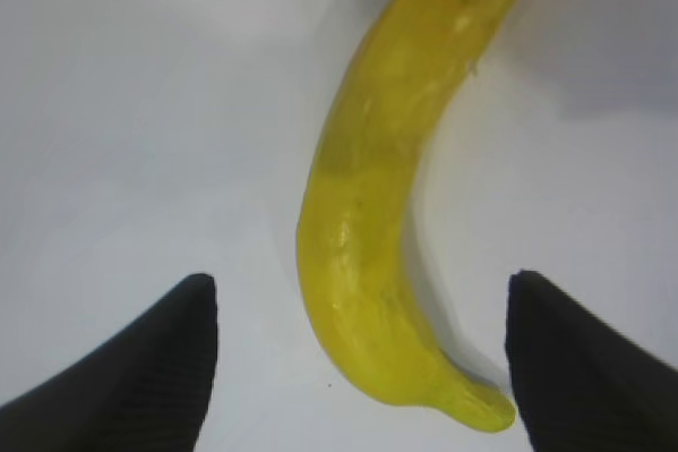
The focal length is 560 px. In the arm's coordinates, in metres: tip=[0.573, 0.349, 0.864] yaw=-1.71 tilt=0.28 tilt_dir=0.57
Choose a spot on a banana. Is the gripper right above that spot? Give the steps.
Banana: pixel (429, 39)
Spot straight below the gripper: (391, 236)
Offset right in the picture ≈ 0.010 m
Offset up in the picture ≈ 0.061 m
Picture right, in the arm's axes = (cos(yaw), sin(yaw)) = (cos(-1.71), sin(-1.71)) = (-0.139, -0.990)
Picture up, in the arm's axes = (-sin(yaw), cos(yaw)) = (0.990, -0.139)
Move = offset right × picture right + offset up × picture up = 0.010 × (-0.139, -0.990) + 0.061 × (0.990, -0.139) = (0.059, -0.018) m
Goal = tip + move = (0.573, 0.349) + (0.059, -0.018) = (0.632, 0.331) m
Distance to move = √(0.059² + (-0.018)²) = 0.062 m
Lined up (within 0.02 m)? 0.062 ≥ 0.02, so no
